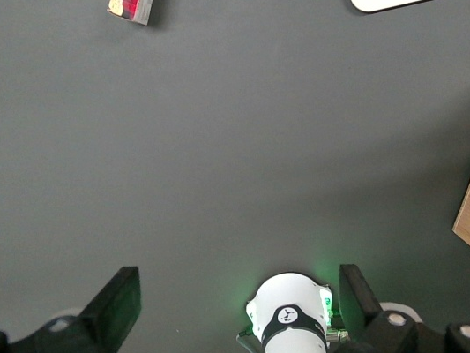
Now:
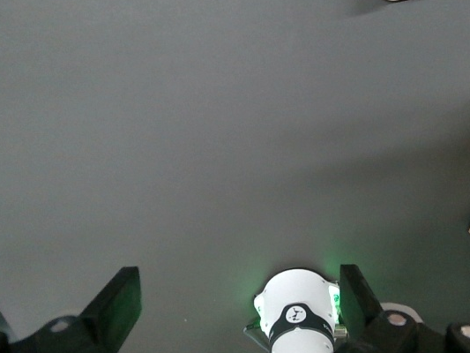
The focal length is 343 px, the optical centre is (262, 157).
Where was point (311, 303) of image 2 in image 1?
[303, 304]
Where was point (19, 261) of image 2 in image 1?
[9, 274]
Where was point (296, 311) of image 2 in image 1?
[288, 312]
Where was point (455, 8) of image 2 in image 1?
[426, 18]
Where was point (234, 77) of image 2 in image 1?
[223, 84]
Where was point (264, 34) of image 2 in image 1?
[251, 44]
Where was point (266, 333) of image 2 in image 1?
[259, 337]
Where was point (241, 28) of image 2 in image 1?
[229, 38]
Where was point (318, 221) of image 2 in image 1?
[308, 223]
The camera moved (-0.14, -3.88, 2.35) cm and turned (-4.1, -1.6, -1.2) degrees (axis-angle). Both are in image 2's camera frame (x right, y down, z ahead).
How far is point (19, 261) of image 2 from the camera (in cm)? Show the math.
Match in image 1: (9, 274)
Lens distortion: small
With the camera's turn undone = (9, 274) rotated by (4.1, 1.6, 1.2) degrees = (26, 240)
Disparity in y = 240 - 261 = -21 px
Pixels from centre = 240 - 157 = 83 px
Depth = (focal length × move down - pixels from centre × move ahead) / disparity = (343 × (-3.88) - 83 × 2.35) / (-21) = (-1330.84 - 195.05) / (-21) = -1525.89 / (-21) = 72.7 cm
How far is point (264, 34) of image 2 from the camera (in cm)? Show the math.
Match in image 1: (251, 44)
Lens distortion: small
With the camera's turn undone = (251, 44) rotated by (4.1, 1.6, 1.2) degrees = (263, 16)
Disparity in y = 16 - 34 = -18 px
Pixels from centre = 16 - 157 = -141 px
Depth = (focal length × move down - pixels from centre × move ahead) / disparity = (343 × (-3.88) - (-141) × 2.35) / (-18) = (-1330.84 - (-331.35)) / (-18) = -999.49 / (-18) = 55.5 cm
